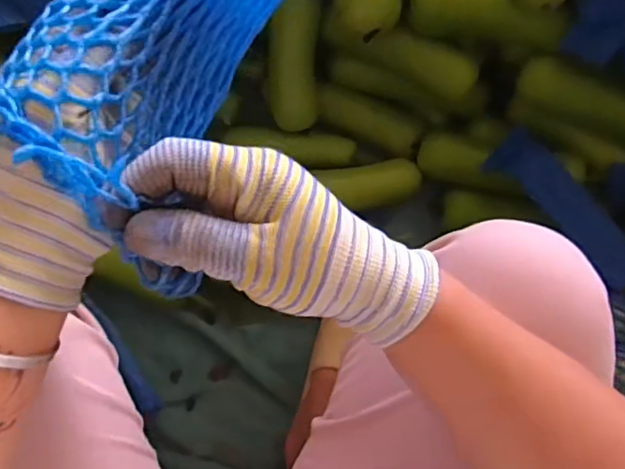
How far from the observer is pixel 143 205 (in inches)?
9.29

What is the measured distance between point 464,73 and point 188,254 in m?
0.518

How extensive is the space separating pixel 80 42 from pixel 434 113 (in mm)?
603

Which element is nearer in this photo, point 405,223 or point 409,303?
point 409,303

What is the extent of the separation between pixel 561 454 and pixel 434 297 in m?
0.093

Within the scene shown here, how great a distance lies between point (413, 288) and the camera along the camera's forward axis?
26.2 centimetres

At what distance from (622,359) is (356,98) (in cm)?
43.1

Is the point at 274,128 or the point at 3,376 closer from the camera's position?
the point at 3,376

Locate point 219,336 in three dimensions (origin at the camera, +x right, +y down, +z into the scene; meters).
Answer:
(-0.120, 0.130, 0.730)

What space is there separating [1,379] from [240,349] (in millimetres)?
499

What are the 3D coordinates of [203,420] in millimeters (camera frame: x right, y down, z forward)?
(-136, 230, 712)

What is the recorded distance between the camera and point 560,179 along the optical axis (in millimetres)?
663

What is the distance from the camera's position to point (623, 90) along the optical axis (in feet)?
2.115

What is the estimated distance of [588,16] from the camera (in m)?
0.608

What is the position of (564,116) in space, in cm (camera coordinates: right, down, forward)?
(29.8, -14.0, 67.5)

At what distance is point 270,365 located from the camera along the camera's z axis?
0.720 m

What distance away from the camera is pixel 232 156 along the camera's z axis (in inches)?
9.38

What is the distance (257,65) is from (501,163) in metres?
0.333

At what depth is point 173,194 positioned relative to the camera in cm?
23.9

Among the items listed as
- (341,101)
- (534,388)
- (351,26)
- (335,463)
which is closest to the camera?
(534,388)

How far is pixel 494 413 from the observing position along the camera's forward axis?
272 millimetres

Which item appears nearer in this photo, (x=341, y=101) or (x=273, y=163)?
(x=273, y=163)

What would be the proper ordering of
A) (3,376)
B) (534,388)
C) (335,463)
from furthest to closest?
(335,463) > (534,388) > (3,376)
